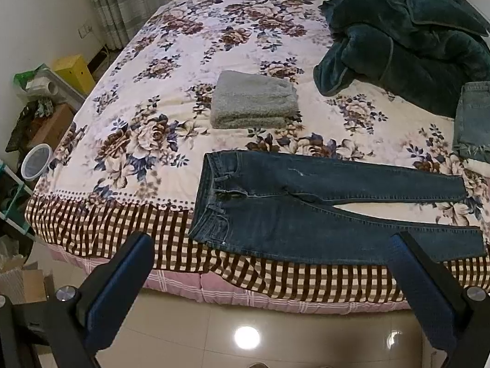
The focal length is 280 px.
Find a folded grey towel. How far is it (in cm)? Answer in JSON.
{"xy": [253, 100], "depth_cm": 95.1}
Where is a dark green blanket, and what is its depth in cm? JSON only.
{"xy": [406, 45], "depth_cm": 100.2}
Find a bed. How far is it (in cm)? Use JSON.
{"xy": [175, 54], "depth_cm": 132.3}
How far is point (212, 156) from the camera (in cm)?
89.8
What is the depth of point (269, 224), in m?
0.75
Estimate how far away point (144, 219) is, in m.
0.76
